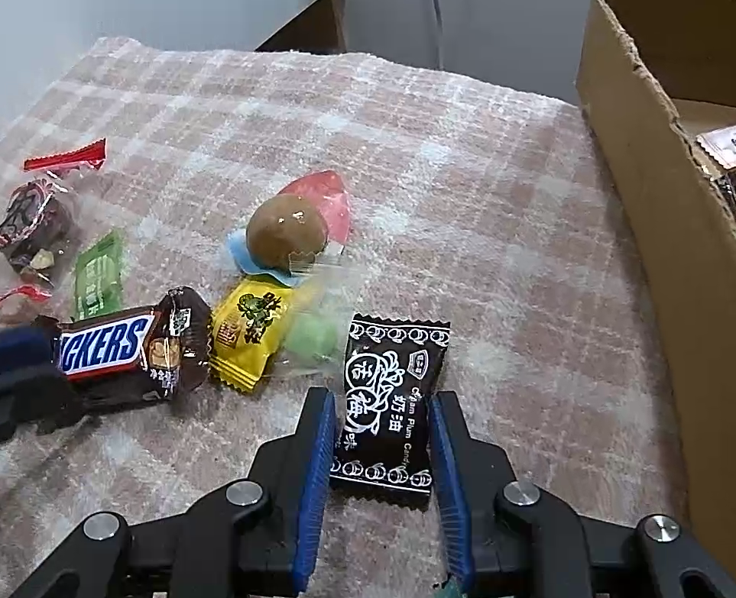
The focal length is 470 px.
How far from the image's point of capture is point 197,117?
0.212 meters

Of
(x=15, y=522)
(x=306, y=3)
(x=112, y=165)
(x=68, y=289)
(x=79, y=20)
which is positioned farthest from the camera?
(x=306, y=3)

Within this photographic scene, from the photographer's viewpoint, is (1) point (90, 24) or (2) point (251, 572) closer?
(2) point (251, 572)

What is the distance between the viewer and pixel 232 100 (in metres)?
0.215

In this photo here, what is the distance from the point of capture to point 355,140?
7.33 inches

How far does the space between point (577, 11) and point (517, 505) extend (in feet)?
1.916

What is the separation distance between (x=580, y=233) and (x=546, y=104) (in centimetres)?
7.6

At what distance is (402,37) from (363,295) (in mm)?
603

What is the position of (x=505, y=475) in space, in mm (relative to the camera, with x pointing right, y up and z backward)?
(27, -35, -86)

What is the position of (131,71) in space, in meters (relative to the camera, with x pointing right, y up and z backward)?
(-0.154, 0.146, -0.251)

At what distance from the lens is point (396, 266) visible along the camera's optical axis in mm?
154

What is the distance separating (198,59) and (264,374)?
0.677ft

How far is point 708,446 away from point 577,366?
4.8cm

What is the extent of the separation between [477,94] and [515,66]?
45.6 cm

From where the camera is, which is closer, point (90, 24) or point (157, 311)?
point (157, 311)

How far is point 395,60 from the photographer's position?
65.5 cm

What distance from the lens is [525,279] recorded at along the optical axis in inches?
5.72

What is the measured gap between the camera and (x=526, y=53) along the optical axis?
539 mm

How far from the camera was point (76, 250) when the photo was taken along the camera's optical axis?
7.12 inches

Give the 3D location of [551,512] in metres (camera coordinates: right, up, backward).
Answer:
(0.032, -0.037, -0.072)

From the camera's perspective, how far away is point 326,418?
0.107 m

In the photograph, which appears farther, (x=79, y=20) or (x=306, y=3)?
(x=306, y=3)

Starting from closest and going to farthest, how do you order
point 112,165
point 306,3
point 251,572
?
point 251,572 < point 112,165 < point 306,3
